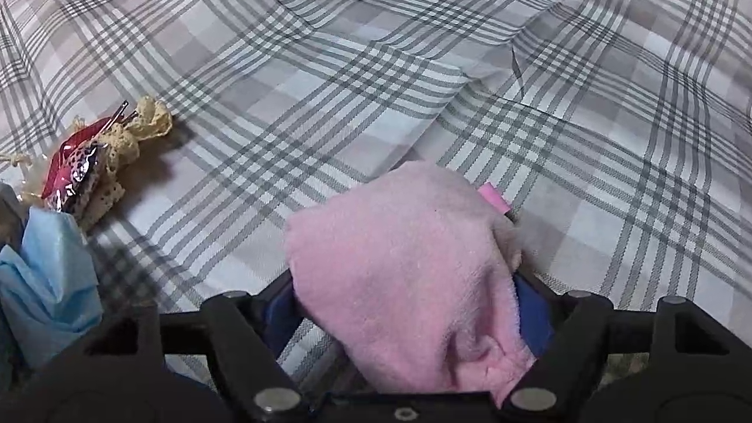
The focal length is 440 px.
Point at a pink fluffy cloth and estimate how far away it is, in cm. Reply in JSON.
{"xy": [404, 264], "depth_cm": 11.0}
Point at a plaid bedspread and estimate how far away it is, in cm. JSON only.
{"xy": [638, 66], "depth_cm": 31.2}
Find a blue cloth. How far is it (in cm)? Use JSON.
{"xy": [47, 288], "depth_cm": 11.3}
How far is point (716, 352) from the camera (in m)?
0.062
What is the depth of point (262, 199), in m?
0.200
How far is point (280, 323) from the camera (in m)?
0.104
